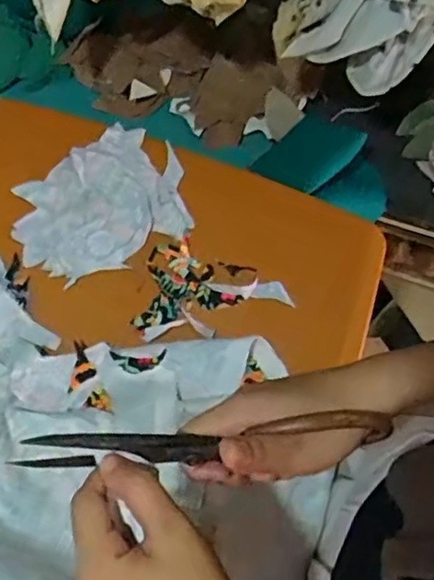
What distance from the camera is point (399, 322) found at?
4.312ft

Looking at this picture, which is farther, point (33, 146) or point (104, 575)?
point (33, 146)

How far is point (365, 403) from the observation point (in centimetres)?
34.8

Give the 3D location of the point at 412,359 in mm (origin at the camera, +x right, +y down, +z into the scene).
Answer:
(112, 39, 367)

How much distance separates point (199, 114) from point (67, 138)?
190 mm

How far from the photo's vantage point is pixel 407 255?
968 millimetres

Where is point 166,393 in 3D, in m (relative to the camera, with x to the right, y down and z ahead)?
(-0.044, 0.090, 0.561)

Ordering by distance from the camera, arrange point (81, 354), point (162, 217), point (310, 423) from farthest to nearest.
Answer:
point (162, 217), point (81, 354), point (310, 423)

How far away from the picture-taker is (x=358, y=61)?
23.68 inches

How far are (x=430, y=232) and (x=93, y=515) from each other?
1.911 ft

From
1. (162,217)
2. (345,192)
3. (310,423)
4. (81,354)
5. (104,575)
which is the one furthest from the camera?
(345,192)

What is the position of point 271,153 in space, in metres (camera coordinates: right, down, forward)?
(0.068, -0.170, 0.766)

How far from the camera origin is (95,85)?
0.799 metres

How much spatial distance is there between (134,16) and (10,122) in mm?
235

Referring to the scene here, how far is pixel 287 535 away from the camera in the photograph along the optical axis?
1.726 ft

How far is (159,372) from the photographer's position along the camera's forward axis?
0.571 meters

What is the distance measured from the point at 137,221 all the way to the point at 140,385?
0.552ft

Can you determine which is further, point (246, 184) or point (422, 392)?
point (246, 184)

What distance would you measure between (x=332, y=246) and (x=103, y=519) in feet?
1.410

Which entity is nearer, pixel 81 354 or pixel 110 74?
pixel 81 354

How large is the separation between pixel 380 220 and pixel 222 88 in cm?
26.2

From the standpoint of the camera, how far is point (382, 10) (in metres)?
0.525

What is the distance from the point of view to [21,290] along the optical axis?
2.006 feet
